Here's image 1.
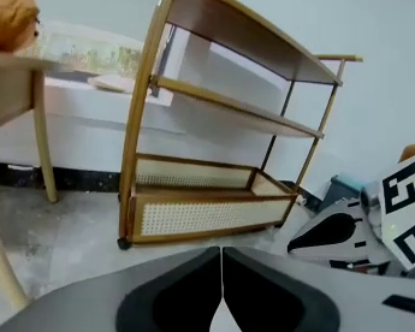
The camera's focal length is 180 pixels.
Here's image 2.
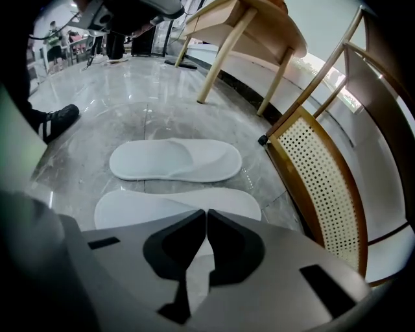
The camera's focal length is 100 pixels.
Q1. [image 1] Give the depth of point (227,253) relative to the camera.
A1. 99 millimetres

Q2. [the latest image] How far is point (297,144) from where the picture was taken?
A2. 222 millimetres

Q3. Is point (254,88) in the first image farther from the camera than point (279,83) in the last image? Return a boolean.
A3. true

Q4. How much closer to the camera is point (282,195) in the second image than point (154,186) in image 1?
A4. 506 millimetres

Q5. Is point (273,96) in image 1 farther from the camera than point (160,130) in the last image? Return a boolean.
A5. true

